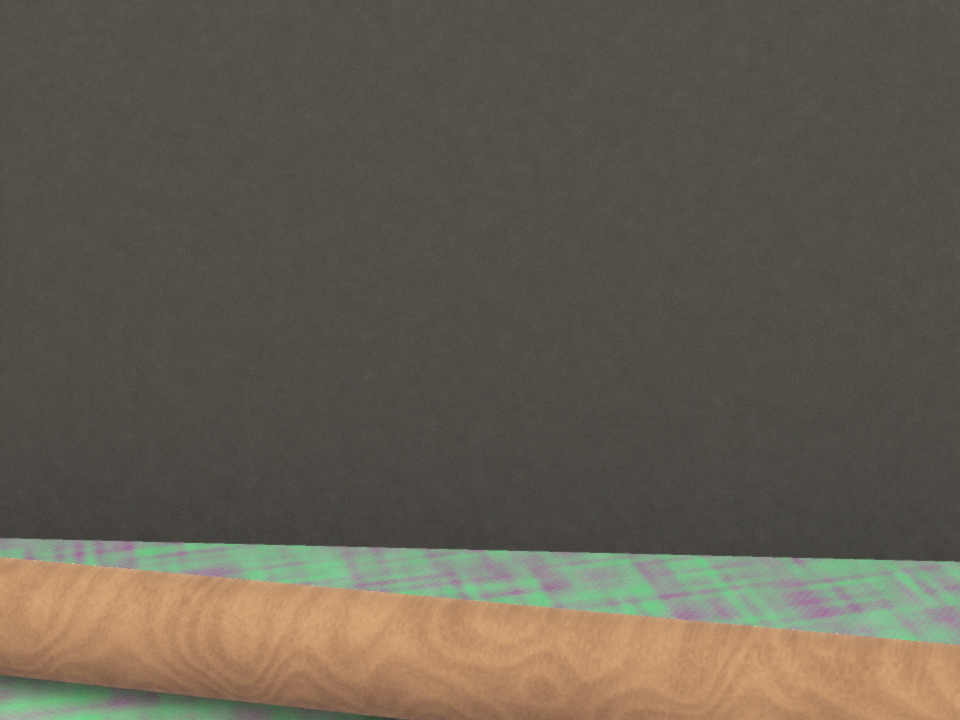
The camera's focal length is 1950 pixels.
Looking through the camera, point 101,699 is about 40 centimeters away.
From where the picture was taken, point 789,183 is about 44 centimeters away.
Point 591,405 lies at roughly 46 centimeters from the camera.
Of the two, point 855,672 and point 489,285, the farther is point 489,285.
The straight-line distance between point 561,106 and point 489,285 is 5 centimeters.
